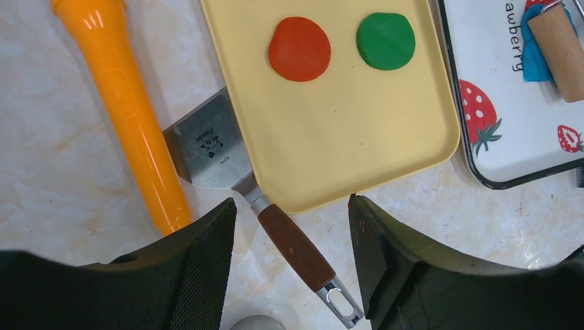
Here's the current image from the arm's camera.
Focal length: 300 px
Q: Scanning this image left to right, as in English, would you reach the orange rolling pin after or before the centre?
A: before
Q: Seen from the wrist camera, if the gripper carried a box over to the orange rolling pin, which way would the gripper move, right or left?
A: left
